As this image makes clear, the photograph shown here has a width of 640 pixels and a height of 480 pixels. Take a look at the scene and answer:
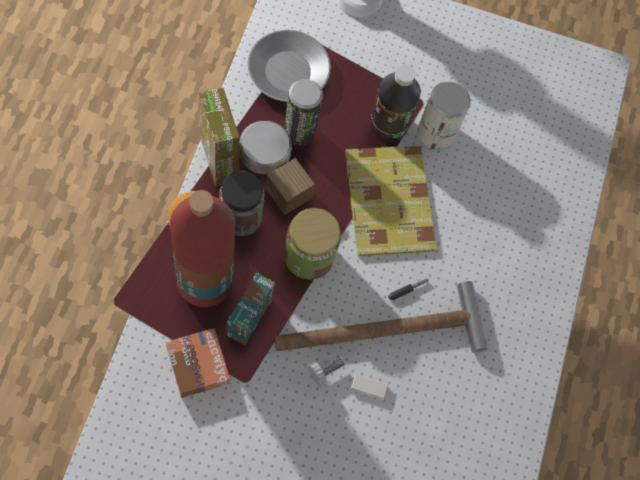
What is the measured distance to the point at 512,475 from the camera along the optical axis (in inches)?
59.38

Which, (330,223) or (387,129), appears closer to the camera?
(330,223)

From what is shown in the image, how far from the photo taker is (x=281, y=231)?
63.71 inches

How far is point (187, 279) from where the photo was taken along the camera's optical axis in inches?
57.42

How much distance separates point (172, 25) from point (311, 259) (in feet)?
4.31

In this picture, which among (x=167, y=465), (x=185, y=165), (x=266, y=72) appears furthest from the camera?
(x=185, y=165)

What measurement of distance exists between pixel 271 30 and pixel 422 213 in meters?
0.43

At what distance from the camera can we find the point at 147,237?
2.40 metres

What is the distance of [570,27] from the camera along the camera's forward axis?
273.0 cm

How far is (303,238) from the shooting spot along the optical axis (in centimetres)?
149.7

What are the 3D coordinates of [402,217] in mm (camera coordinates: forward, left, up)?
(1637, -135, 37)

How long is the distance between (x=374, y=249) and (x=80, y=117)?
1166 millimetres

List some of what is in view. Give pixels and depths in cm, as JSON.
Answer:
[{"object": "jar", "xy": [312, 243], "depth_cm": 149.5}, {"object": "block", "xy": [369, 387], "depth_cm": 152.5}]

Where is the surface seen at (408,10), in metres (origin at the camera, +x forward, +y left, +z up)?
(1.798, -0.159, 0.412)

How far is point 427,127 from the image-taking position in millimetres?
1649

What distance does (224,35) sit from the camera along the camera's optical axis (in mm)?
2623

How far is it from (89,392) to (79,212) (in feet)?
1.45

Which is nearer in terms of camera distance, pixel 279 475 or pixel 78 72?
pixel 279 475
